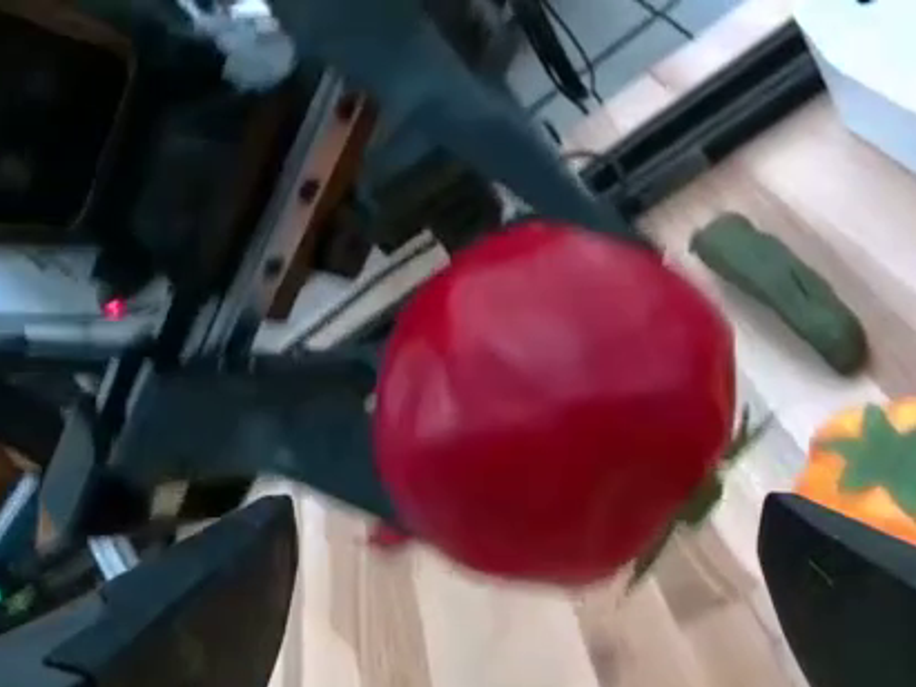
how wide would u say the tomato located at (553,398) is
Tell me briefly.

Close to 5.6 centimetres.

distance from camera to the tomato located at (553,398)? Answer in a sentence.

The tomato located at (553,398) sits about 10.4 centimetres away.

